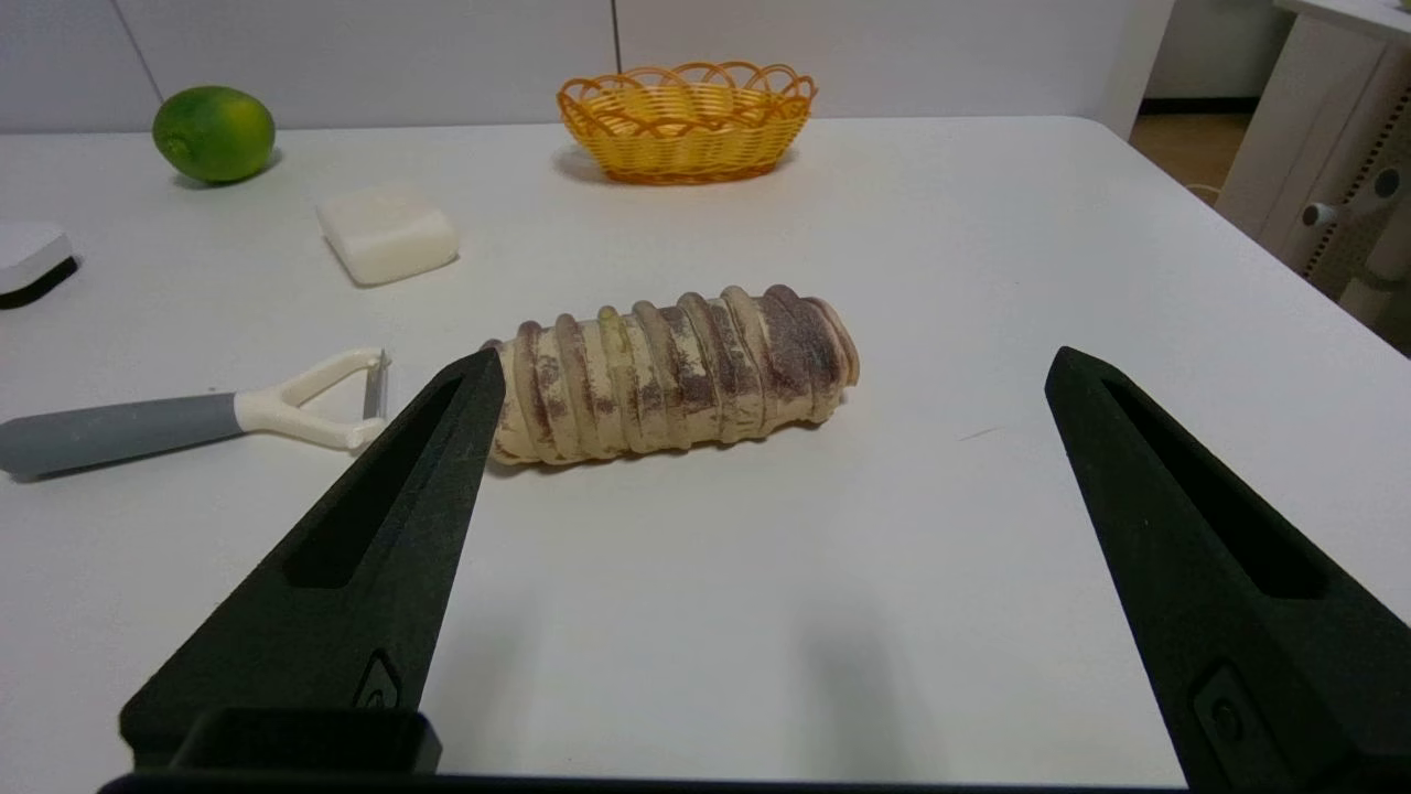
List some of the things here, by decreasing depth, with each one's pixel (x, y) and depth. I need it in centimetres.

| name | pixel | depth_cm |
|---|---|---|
| green lime | [208, 133] | 50.0 |
| yellow woven basket | [697, 121] | 47.4 |
| white block | [383, 234] | 39.1 |
| white and black object | [35, 257] | 38.9 |
| brown ribbed cylindrical object | [734, 366] | 26.8 |

